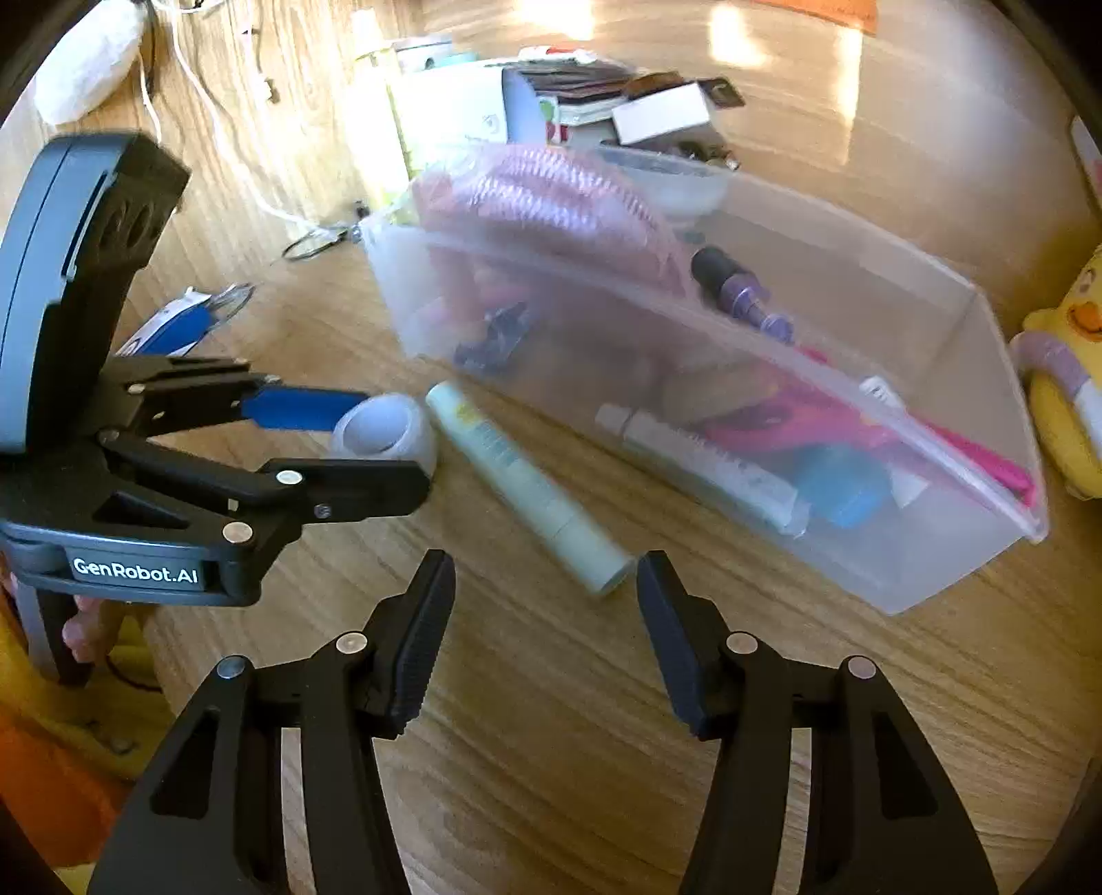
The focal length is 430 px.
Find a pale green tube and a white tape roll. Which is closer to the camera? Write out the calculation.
Pale green tube: pixel (552, 514), depth ≈ 13.2 cm
White tape roll: pixel (388, 427), depth ≈ 15.3 cm
Compare the depths: 13.2 < 15.3
Answer: pale green tube
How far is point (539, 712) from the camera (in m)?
0.11
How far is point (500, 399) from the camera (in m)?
0.18
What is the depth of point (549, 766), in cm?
9.7
